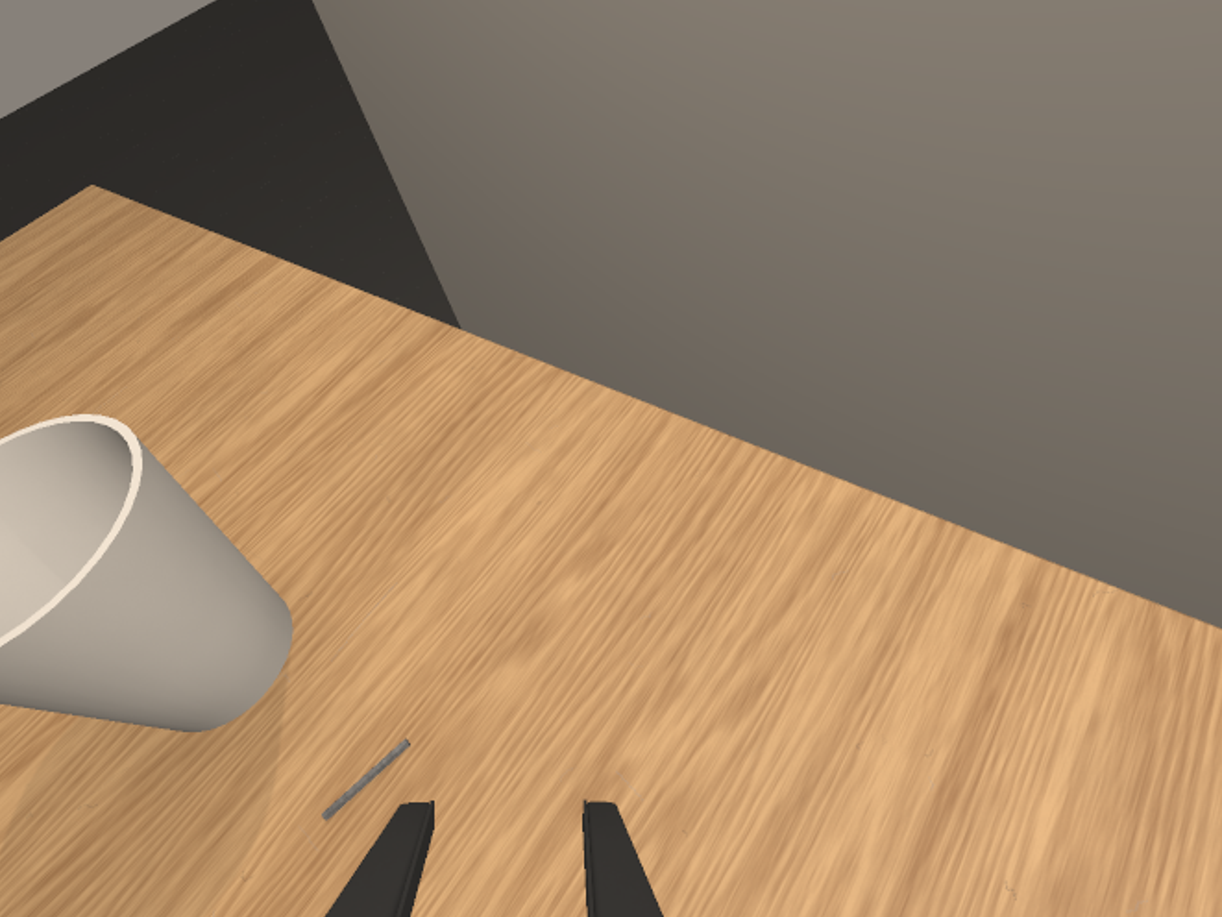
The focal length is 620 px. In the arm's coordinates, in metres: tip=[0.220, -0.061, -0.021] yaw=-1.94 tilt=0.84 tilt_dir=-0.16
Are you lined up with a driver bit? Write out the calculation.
Driver bit: at (365, 779)
Spot straight below the gripper: (575, 847)
Offset right in the image ≈ -0.074 m
Offset up in the image ≈ 0.023 m
Image right, in the arm's axes = (cos(yaw), sin(yaw)) = (cos(-1.94), sin(-1.94)) = (-0.361, -0.933)
Image up, in the arm's axes = (-sin(yaw), cos(yaw)) = (0.933, -0.361)
Move = offset right × image right + offset up × image up = -0.074 × (-0.361, -0.933) + 0.023 × (0.933, -0.361) = (0.048, 0.061) m
Goal = tip + move = (0.220, -0.061) + (0.048, 0.061) = (0.268, 0.000) m
Distance to move = √(0.048² + 0.061²) = 0.078 m
Lined up (within 0.02 m)? 0.078 ≥ 0.02, so no
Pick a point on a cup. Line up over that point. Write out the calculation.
Cup: at (126, 612)
Spot straight below the gripper: (575, 847)
Offset right in the image ≈ -0.114 m
Offset up in the image ≈ 0.054 m
Image right, in the arm's axes = (cos(yaw), sin(yaw)) = (cos(-1.94), sin(-1.94)) = (-0.361, -0.933)
Image up, in the arm's axes = (-sin(yaw), cos(yaw)) = (0.933, -0.361)
Move = offset right × image right + offset up × image up = -0.114 × (-0.361, -0.933) + 0.054 × (0.933, -0.361) = (0.092, 0.087) m
Goal = tip + move = (0.220, -0.061) + (0.092, 0.087) = (0.312, 0.026) m
Distance to move = √(0.092² + 0.087²) = 0.127 m
Lined up to begin with (within 0.02 m)? 0.127 ≥ 0.02, so no
